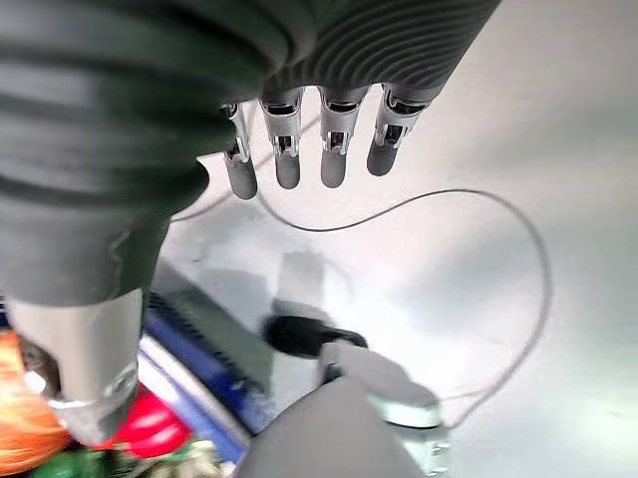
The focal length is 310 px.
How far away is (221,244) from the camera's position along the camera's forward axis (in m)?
0.638

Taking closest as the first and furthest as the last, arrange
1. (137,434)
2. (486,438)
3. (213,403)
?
1. (213,403)
2. (137,434)
3. (486,438)

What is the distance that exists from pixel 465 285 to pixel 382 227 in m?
0.197

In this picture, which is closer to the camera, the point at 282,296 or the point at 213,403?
the point at 213,403

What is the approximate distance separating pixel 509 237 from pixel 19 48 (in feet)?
2.452

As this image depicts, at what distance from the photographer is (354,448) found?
0.165 metres

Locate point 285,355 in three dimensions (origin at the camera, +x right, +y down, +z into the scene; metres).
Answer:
(-0.034, 0.189, 0.583)

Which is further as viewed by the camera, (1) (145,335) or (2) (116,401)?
(1) (145,335)

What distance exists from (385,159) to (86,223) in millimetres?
159

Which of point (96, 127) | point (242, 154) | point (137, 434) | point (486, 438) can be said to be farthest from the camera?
point (486, 438)

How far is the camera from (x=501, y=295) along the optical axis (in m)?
0.622

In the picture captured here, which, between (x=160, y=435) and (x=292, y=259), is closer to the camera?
(x=160, y=435)

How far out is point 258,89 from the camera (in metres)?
0.065

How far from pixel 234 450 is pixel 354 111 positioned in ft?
0.890

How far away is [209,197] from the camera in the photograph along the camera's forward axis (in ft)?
2.137

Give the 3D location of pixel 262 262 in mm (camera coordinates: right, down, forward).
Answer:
(-84, 18, 634)

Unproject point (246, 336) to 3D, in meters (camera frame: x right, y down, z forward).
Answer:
(-0.112, 0.162, 0.614)

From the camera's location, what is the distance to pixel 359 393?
0.218m

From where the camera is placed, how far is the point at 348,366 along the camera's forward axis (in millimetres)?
281

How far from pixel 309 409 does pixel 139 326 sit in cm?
15.7

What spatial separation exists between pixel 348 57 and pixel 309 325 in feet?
1.768

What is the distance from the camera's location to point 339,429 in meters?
0.178

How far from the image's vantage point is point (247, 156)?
0.172m
